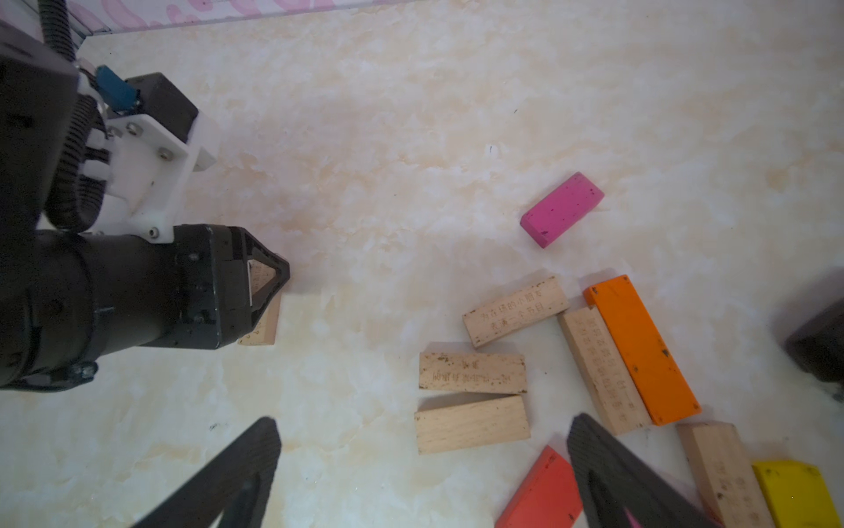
Taking the orange block near (642, 350) as the fixed target, in which direction, right or left, must the plain block near (473, 423) travel within the frame?
Right
Would a finger opening of 7 cm be too small for the magenta block near (561, 210)? True or false?
False
Which way does the plain block near (473, 423) have to go in the picture to reach the magenta block near (561, 210)? Up or down?
Up
Starting from the red block near (543, 493), which way in the image do you go to reach the magenta block near (561, 210): up or down?
Up
Given the location of the red block near (543, 493), what camera-frame translation (left/right, up/down, forward/back) would bring the orange block near (642, 350) to it? [centimetres]
7.3 cm to the left, 7.8 cm down and 1.5 cm back
